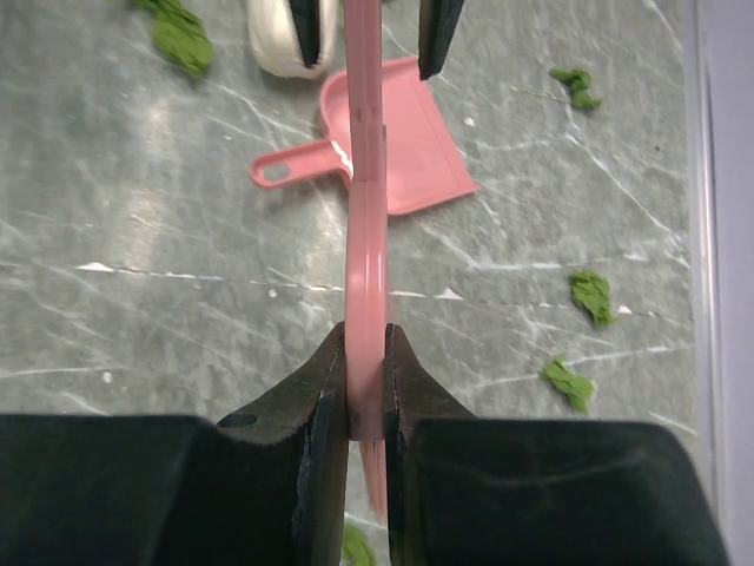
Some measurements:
Camera directions only: what left/right, up/down and forward/back move takes the thin pink handle seen at x=312, y=159 to the dustpan seen at x=428, y=176? Use meters.
0.102 m to the right; 0.001 m down; 0.058 m forward
Based on the photo, is the thin pink handle too wide to grip with fingers that open to 0.05 m? Reply YES or NO.
NO
